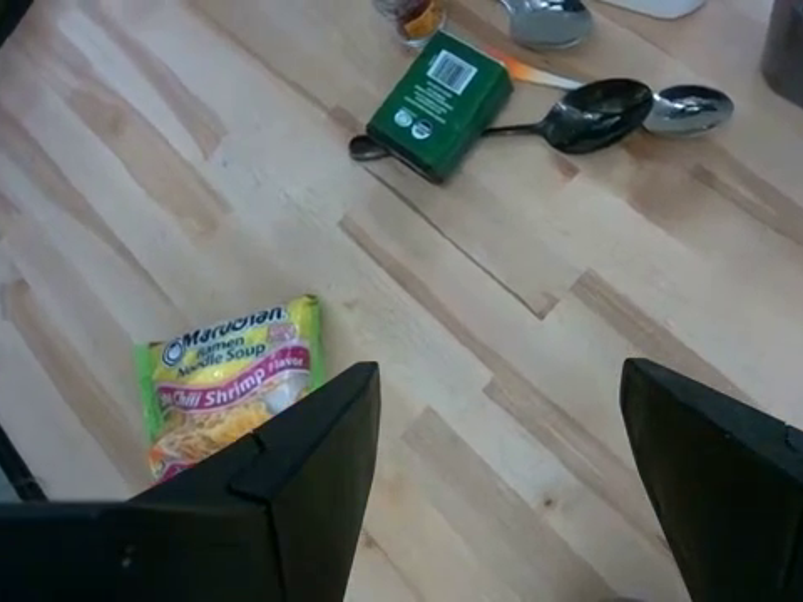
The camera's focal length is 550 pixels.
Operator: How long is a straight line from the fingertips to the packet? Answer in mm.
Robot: about 279 mm
